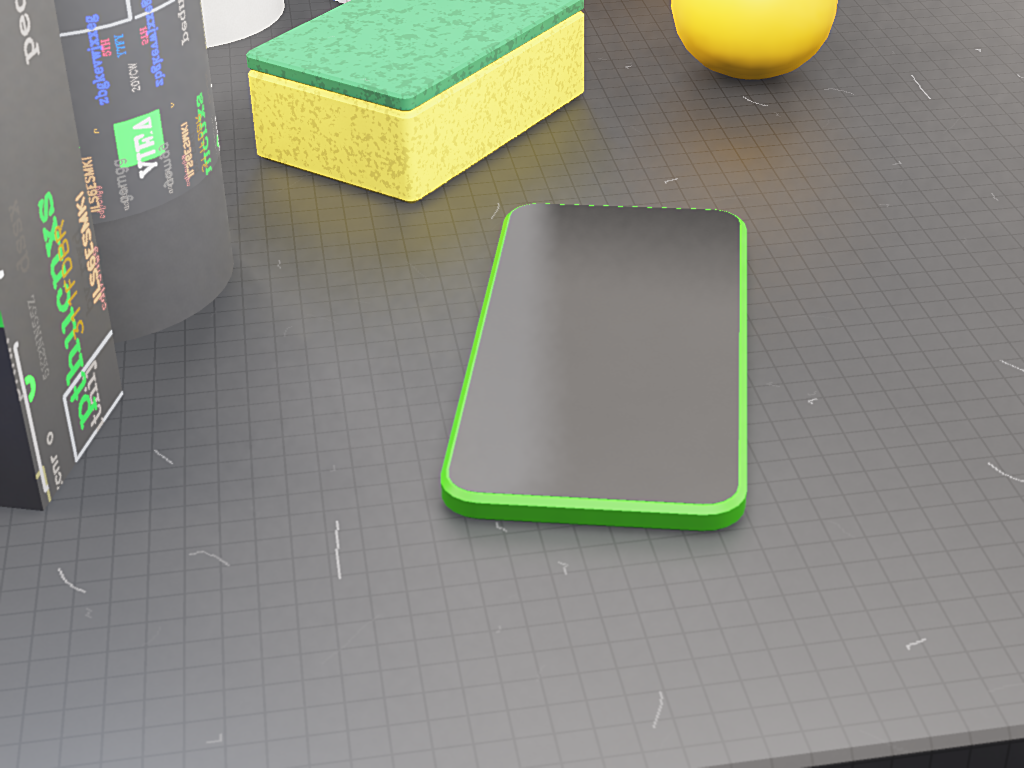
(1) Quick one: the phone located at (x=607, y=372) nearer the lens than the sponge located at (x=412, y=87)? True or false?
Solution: True
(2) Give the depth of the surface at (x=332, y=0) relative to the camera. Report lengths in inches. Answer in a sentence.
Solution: The range from the camera to the surface at (x=332, y=0) is 29.1 inches.
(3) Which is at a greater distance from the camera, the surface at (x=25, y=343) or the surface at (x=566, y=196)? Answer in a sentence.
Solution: Of the surface at (x=25, y=343) and the surface at (x=566, y=196), the camera is farther from the surface at (x=566, y=196).
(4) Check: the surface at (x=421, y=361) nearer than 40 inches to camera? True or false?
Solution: True
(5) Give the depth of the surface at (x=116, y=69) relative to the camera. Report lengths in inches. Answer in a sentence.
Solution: The surface at (x=116, y=69) has a depth from the camera of 18.4 inches.
